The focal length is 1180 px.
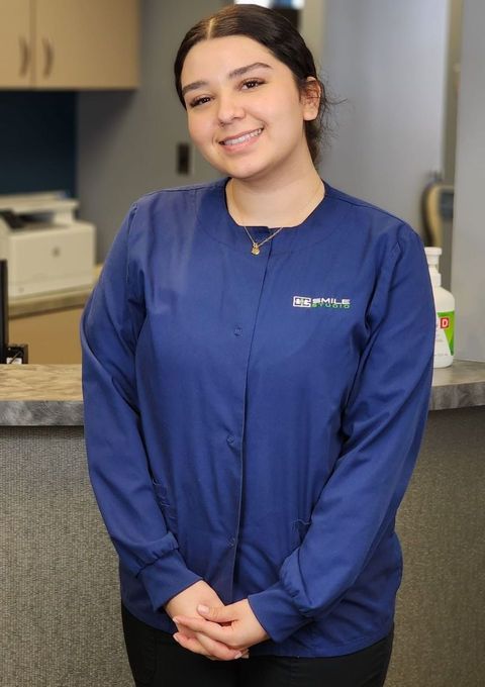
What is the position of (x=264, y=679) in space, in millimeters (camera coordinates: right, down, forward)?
(29, 444, 1553)

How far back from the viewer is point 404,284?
1516mm

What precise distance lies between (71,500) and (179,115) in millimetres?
2576

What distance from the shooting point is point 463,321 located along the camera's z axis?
2166 millimetres

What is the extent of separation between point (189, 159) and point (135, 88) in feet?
1.27

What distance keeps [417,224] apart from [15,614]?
3159 millimetres

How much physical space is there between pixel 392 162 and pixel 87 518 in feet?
9.62

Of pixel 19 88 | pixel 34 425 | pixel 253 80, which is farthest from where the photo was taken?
pixel 19 88

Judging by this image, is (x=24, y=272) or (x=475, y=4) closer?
(x=475, y=4)

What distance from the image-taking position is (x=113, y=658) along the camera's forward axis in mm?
2066

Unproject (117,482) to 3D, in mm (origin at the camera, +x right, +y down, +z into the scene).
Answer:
(-165, 184, 1556)

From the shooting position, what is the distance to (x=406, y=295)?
151 cm

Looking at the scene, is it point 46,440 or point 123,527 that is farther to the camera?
point 46,440

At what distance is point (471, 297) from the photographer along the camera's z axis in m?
2.15

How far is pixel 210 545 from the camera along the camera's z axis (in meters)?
1.55

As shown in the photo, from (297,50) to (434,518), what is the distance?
0.95 metres

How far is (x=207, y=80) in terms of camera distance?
1.52 metres

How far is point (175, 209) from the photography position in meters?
1.63

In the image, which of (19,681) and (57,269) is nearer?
(19,681)

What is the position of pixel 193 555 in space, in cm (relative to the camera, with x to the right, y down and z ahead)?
(-7, 28, 157)

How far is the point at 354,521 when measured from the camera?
1483 millimetres

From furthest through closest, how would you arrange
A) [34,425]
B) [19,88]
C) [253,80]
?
1. [19,88]
2. [34,425]
3. [253,80]

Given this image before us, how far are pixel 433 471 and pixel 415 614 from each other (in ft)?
0.89
